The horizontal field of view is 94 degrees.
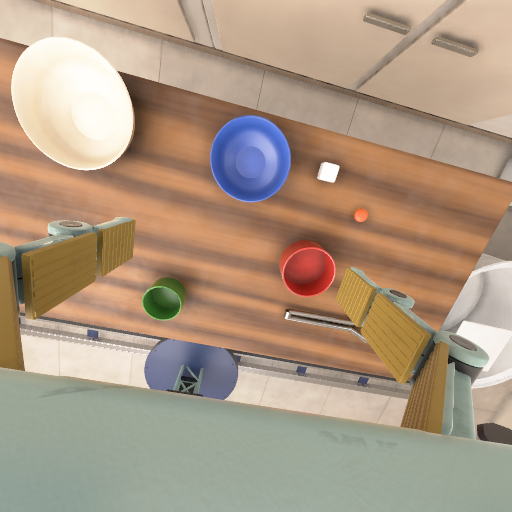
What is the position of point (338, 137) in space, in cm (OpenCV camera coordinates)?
(14.6, -21.0, 42.0)

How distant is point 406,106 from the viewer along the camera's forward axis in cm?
107.1

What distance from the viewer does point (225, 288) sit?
506 millimetres

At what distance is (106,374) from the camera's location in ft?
5.11

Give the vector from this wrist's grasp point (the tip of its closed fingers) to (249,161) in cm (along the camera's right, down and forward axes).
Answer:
(0.0, -17.3, 22.2)

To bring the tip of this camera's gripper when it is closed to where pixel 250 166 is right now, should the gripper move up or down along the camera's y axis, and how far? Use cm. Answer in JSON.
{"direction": "up", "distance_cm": 16.5}

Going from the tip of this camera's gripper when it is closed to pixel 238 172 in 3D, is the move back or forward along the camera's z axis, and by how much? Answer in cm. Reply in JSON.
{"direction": "forward", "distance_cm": 22.7}

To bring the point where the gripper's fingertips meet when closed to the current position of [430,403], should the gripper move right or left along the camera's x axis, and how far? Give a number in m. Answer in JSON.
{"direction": "right", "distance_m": 0.065}

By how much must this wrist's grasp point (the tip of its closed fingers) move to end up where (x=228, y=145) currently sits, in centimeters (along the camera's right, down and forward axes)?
(-3.5, -19.3, 20.4)

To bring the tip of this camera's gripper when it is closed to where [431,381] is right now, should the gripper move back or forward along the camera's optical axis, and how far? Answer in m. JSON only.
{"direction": "back", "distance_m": 0.115}

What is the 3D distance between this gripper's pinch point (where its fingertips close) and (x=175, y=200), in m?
0.30

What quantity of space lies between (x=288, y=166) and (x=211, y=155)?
0.12 metres

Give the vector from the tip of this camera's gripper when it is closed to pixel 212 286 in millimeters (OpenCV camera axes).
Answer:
(-81, 60, 304)

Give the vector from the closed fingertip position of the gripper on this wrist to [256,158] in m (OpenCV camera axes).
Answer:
(0.013, -0.178, 0.220)

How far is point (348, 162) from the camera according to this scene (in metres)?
0.43

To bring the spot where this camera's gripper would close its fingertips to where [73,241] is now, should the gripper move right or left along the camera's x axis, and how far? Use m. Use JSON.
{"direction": "left", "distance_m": 0.082}

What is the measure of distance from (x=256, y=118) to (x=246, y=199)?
0.401 ft

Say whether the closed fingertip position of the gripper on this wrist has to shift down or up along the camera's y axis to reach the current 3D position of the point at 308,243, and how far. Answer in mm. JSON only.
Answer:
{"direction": "up", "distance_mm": 29}

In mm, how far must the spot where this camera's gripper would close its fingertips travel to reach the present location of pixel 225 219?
275

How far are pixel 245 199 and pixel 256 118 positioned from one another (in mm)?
122
